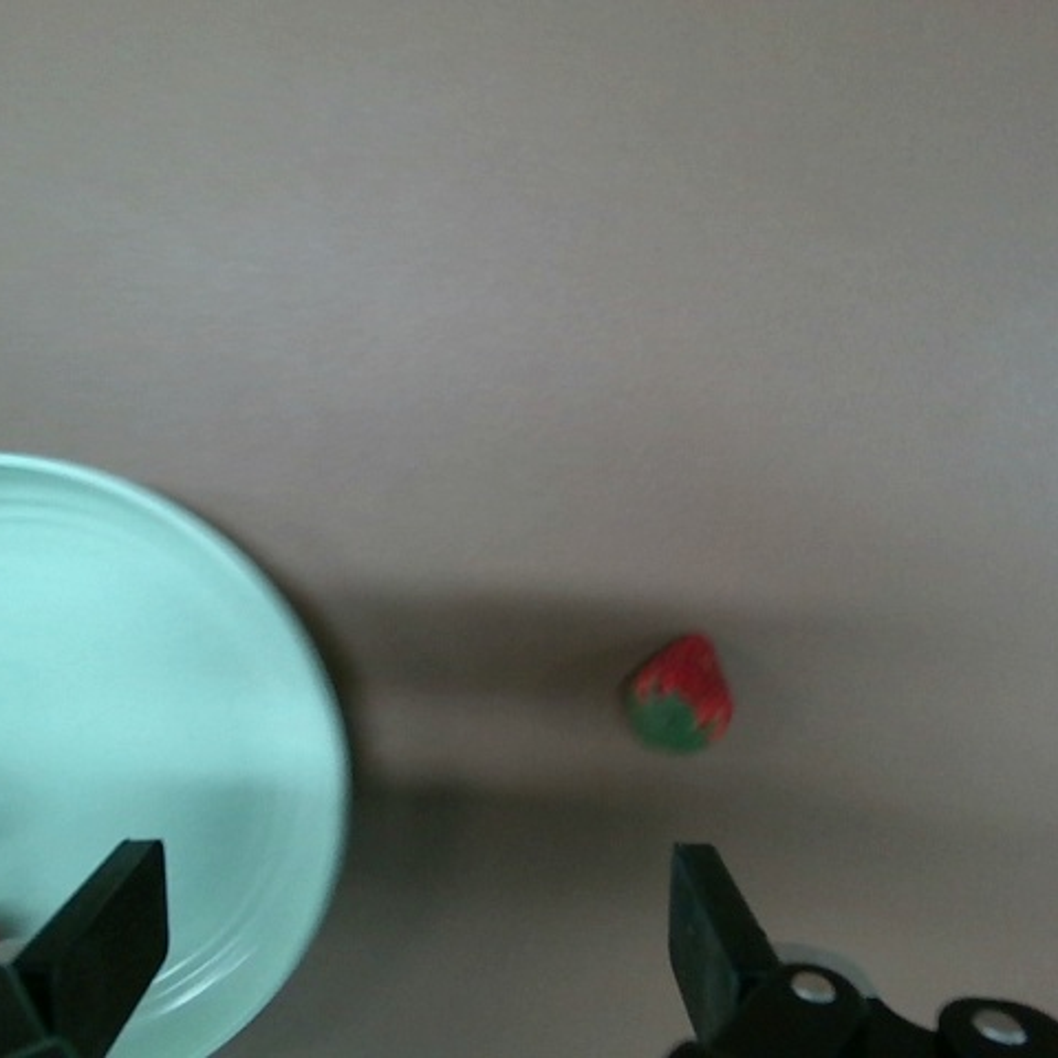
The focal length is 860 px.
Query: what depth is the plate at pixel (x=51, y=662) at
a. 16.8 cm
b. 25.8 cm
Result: b
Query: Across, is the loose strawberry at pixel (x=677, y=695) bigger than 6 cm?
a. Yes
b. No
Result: b
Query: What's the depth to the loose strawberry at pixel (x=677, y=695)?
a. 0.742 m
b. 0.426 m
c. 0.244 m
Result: c
